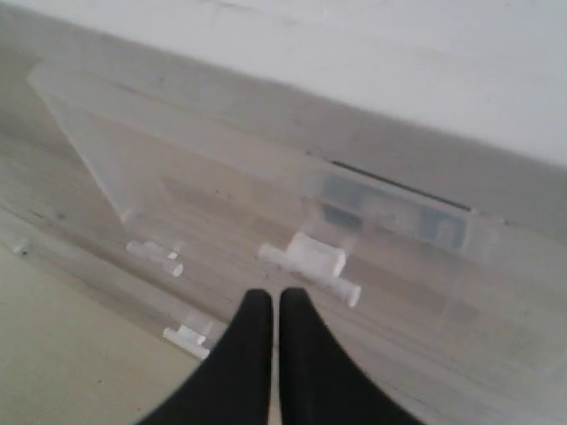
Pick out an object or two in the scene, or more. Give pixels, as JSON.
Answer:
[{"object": "white handle", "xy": [315, 254]}]

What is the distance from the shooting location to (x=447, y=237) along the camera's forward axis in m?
0.125

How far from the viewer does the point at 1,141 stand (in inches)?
10.08

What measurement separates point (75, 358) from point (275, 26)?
288 millimetres

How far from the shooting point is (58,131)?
8.34 inches

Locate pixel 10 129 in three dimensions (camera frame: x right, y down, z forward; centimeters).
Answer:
(-12.7, -3.9, 23.6)

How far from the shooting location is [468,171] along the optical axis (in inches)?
3.52

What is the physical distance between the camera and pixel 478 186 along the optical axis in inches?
3.58

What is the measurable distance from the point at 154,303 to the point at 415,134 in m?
0.255

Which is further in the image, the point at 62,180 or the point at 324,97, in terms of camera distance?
the point at 62,180

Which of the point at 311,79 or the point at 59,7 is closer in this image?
the point at 311,79

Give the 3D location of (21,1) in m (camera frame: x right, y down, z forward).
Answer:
(-0.067, -0.054, 0.129)

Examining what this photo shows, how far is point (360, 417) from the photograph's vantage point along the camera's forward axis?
0.069 metres

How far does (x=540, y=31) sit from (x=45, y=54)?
0.122m

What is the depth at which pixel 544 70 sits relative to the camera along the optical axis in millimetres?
89

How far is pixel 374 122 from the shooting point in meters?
0.093

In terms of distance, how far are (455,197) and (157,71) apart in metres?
0.071

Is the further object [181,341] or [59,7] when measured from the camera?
[181,341]
